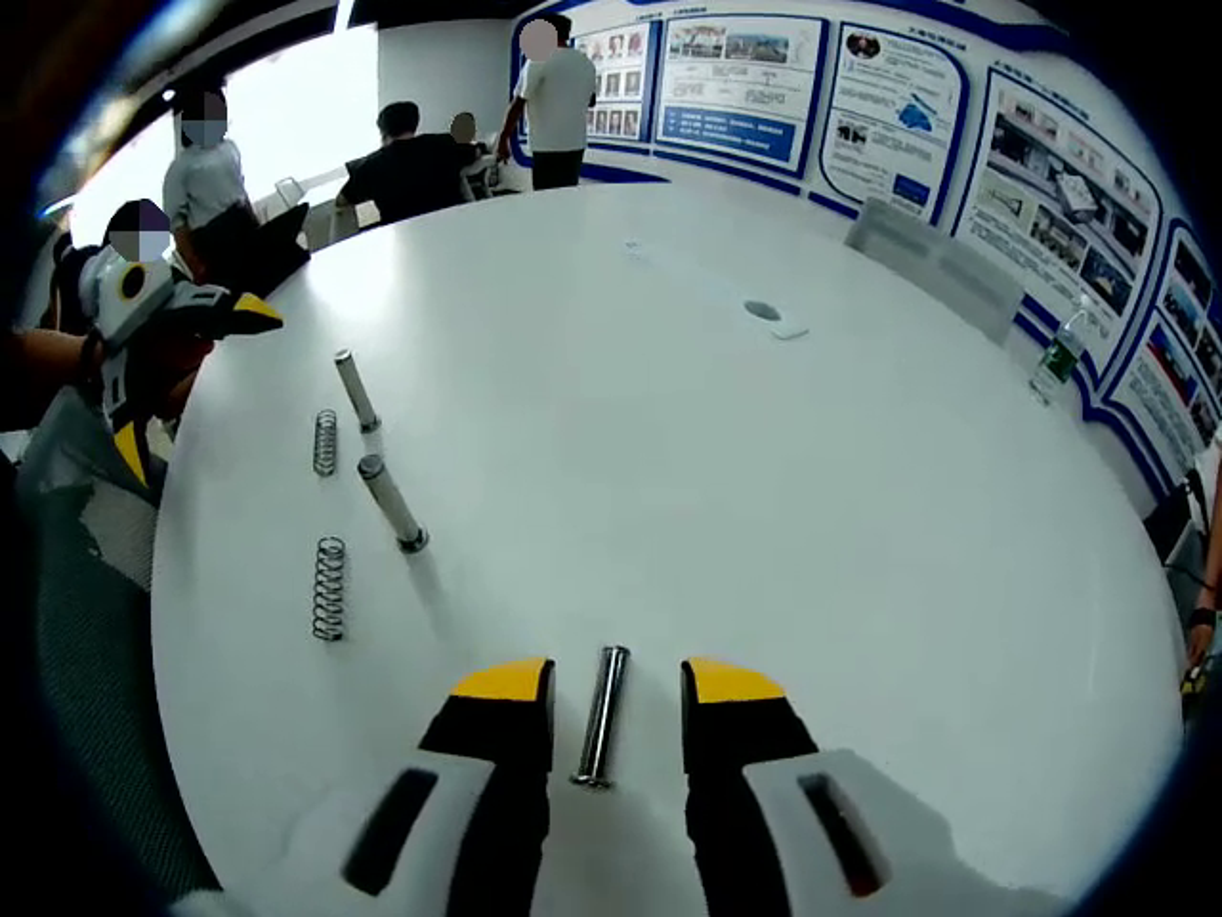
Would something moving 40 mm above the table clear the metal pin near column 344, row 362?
No.
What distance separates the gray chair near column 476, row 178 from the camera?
1690 mm.
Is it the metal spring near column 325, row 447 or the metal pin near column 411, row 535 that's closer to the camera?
The metal pin.
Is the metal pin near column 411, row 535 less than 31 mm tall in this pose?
No.
